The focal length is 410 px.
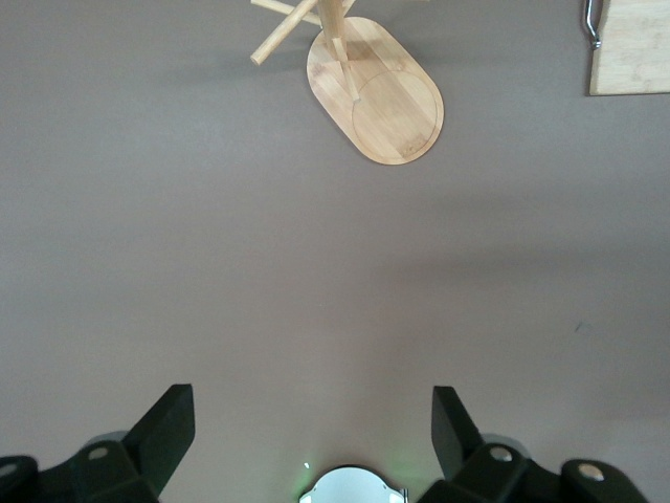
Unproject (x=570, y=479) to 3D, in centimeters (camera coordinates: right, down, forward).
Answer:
(5.4, 5.2, 9.4)

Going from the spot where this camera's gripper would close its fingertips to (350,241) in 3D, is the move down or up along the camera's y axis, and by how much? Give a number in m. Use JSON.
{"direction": "up", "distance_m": 0.085}

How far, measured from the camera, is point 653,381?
66.6 centimetres

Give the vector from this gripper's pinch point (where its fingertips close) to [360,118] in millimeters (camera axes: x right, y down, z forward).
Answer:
(42, -257, 413)

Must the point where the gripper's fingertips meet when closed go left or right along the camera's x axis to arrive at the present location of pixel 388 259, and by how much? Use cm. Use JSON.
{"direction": "right", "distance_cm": 8.9}

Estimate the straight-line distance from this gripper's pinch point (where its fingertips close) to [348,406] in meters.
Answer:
0.571

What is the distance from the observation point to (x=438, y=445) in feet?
0.456

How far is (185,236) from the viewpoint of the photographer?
0.638 m

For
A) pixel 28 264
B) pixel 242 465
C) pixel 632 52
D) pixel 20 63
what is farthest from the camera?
pixel 242 465

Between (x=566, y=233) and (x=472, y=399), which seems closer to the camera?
(x=566, y=233)

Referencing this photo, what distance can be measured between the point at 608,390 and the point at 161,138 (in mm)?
824

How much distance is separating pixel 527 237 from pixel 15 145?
795 millimetres

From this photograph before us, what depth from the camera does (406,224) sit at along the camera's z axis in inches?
24.42

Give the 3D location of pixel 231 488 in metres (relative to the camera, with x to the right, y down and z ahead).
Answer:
(-0.199, 0.434, 0.752)

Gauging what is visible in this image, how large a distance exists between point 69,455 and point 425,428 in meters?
0.657

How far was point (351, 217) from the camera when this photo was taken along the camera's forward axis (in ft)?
2.037

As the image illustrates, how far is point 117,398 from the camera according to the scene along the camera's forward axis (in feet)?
2.345

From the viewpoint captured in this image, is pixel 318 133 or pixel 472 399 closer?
pixel 318 133

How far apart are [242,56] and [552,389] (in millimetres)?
717

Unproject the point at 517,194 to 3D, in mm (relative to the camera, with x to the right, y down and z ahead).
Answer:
(267, -92, 603)

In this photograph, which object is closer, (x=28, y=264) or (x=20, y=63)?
(x=20, y=63)

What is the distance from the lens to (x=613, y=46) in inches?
21.13

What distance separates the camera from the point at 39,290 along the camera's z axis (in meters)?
0.670

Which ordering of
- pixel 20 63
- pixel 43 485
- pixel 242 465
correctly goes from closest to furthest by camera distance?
pixel 43 485 < pixel 20 63 < pixel 242 465

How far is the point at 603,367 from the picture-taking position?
2.177ft

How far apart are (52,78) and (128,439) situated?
26.40 inches

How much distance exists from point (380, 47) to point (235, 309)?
451 millimetres
